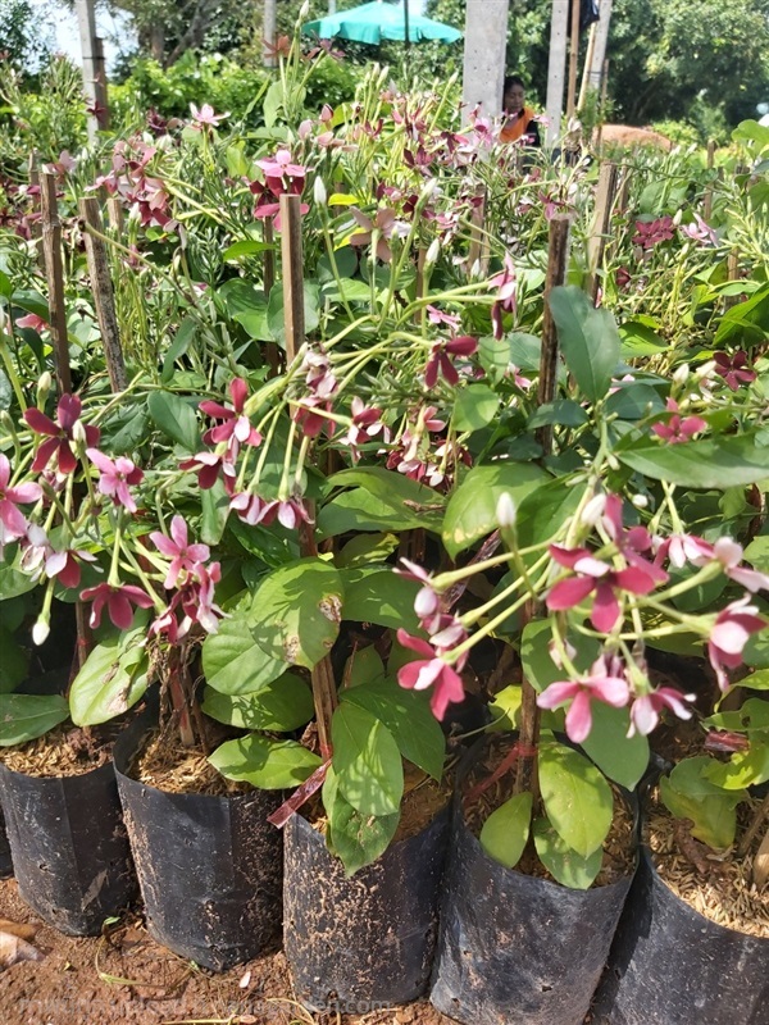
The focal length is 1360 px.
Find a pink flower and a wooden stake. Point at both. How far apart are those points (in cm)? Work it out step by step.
Pink flower: pixel (597, 583), depth ≈ 58.3 cm
Wooden stake: pixel (292, 346), depth ≈ 78.1 cm
Difference across the image ≈ 19.2 cm
Depth difference = 78.1 − 58.3 = 19.8 cm
Distance = √(difference across the image² + depth difference²) = √(19.2² + 19.8²) = 27.6 cm
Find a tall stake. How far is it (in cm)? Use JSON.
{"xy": [545, 440], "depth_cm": 76.8}
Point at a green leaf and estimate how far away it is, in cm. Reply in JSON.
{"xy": [574, 797], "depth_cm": 82.1}
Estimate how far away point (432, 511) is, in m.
0.812
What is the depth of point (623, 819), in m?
0.919
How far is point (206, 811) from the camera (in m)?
0.926
